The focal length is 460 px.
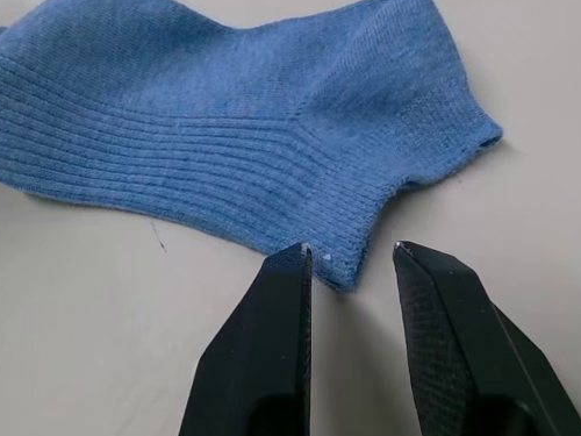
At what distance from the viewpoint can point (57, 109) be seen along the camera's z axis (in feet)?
0.46

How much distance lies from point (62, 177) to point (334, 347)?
9.6 cm

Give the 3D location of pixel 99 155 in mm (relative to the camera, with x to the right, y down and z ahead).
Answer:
(-58, -19, 141)

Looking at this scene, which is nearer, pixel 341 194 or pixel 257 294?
pixel 257 294

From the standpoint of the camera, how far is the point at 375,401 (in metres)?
0.09

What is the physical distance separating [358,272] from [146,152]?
74 millimetres

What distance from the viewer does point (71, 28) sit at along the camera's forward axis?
143 millimetres

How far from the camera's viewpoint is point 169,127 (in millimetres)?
140

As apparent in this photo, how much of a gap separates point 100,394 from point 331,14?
4.93 inches

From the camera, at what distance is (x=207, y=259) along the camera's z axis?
119mm

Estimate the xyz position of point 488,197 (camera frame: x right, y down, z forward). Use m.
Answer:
(0.050, -0.005, 0.111)

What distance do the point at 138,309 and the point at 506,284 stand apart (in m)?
0.09

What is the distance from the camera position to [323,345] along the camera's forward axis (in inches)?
4.07

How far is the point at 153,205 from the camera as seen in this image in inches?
5.12

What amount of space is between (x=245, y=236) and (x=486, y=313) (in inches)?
2.61

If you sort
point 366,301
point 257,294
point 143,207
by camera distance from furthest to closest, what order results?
point 143,207, point 366,301, point 257,294

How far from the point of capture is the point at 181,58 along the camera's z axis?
15.2 cm

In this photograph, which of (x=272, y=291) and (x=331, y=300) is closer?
(x=272, y=291)

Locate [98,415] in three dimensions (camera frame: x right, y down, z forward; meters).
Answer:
(-0.044, 0.046, 0.107)

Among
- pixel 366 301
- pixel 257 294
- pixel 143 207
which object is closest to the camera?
pixel 257 294

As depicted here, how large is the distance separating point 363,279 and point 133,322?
0.192ft

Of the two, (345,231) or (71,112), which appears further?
(71,112)

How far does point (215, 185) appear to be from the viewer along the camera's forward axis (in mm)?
126
